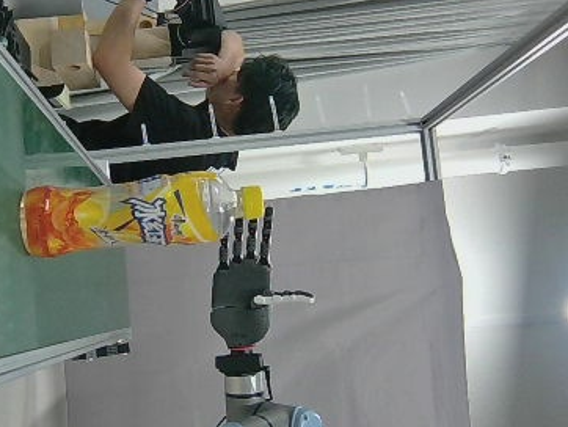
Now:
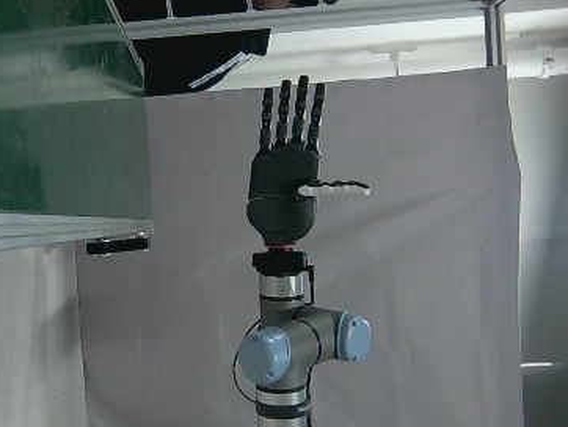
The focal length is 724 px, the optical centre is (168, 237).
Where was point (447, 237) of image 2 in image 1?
[399, 334]
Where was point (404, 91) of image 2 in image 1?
[353, 204]
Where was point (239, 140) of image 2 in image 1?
[209, 250]
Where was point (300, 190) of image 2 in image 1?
[255, 299]
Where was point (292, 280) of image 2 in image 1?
[252, 379]
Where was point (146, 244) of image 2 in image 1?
[126, 348]
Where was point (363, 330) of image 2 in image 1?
[314, 423]
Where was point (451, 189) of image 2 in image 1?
[399, 290]
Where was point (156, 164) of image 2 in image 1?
[135, 272]
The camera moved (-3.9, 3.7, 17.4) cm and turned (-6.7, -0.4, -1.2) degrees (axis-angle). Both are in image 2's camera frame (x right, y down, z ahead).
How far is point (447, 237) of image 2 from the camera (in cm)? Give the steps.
Same point in image 1: (399, 334)
Lens distortion: small
Without the rotation = (399, 334) rotated by (6.7, 0.4, 1.2) degrees = (401, 254)
Parallax in x = 401 − 447 = -46 px
Pixels from centre = 401 − 168 = 233 px
Depth = (focal length × move right − pixels from centre × move ahead) / parallax = (724 × (-3.9) − 233 × 17.4) / (-46) = (-2823.6 − 4054.2) / (-46) = -6877.8 / (-46) = 149.5 cm
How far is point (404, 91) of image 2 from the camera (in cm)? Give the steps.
Same point in image 1: (353, 204)
Lens distortion: small
Without the rotation = (353, 204) rotated by (6.7, 0.4, 1.2) degrees = (362, 122)
Parallax in x = 362 − 404 = -42 px
Pixels from centre = 362 − 168 = 194 px
Depth = (focal length × move right − pixels from centre × move ahead) / parallax = (724 × (-3.9) − 194 × 17.4) / (-42) = (-2823.6 − 3375.6) / (-42) = -6199.2 / (-42) = 147.6 cm
